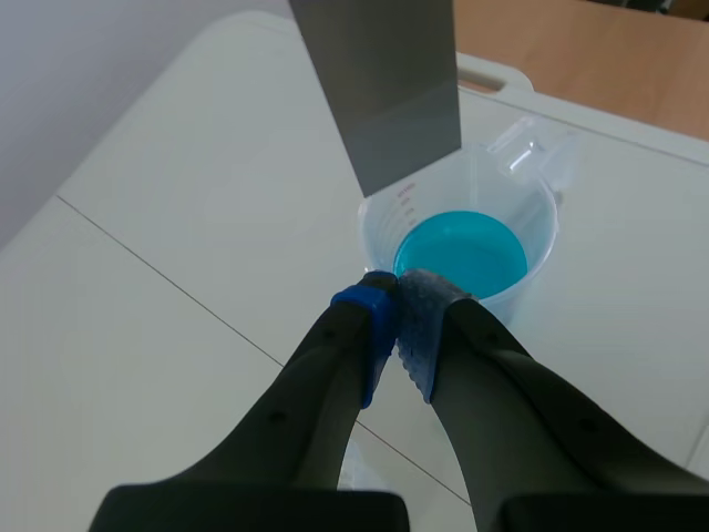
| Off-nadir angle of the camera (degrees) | 28 |
